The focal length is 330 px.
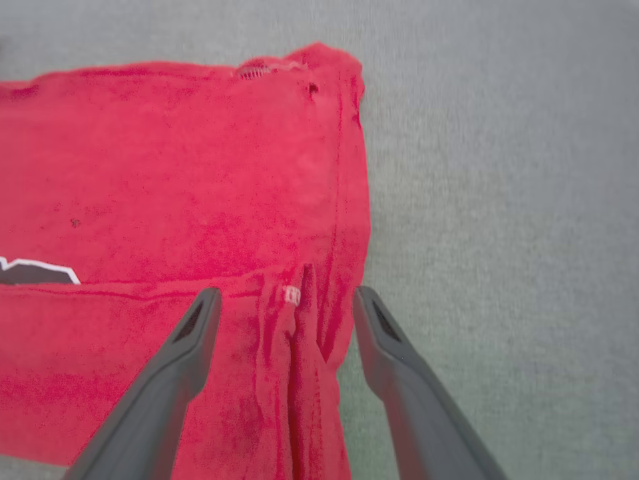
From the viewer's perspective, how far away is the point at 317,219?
0.17 m

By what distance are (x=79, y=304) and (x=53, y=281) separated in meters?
0.02

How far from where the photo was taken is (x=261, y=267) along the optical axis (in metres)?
0.16

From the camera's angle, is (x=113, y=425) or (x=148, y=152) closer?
(x=113, y=425)

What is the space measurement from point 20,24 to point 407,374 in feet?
1.26

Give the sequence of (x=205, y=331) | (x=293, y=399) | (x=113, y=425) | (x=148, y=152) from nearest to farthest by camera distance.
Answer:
(x=113, y=425), (x=205, y=331), (x=293, y=399), (x=148, y=152)

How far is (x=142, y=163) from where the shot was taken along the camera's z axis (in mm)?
178

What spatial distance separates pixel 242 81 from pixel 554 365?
8.84 inches

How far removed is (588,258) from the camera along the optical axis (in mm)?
180

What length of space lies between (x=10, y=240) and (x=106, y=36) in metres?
0.17

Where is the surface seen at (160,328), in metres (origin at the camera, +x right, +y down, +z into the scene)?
(-0.073, 0.041, 0.143)

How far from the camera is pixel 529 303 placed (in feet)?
0.56

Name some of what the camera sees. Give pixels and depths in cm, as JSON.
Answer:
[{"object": "folded hem", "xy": [299, 333], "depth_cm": 14.0}]

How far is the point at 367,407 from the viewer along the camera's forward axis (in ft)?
0.50

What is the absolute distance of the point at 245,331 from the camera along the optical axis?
14.1 cm

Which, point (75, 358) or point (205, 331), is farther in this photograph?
point (75, 358)

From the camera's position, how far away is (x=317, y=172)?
0.592 feet

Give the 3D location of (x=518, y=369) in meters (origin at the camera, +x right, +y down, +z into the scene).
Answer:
(0.089, 0.058, 0.159)
